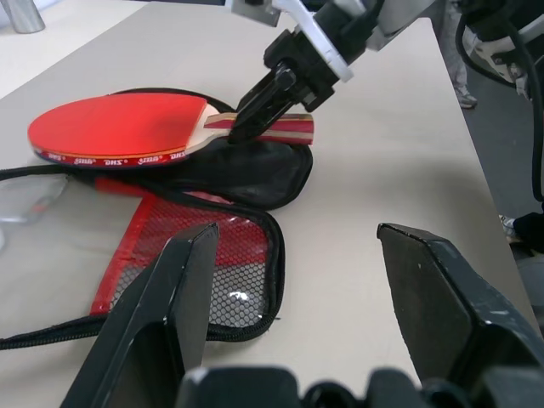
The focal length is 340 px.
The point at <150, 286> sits 2.6 inches from the camera.
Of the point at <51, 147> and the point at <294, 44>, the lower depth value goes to the point at <294, 44>.
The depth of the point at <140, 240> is 10.2 inches.
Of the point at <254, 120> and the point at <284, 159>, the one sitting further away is the point at <284, 159>.
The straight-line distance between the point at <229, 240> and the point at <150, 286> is 7.5 inches.
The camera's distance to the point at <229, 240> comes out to 10.1 inches.
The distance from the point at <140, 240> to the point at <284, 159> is 5.8 inches.
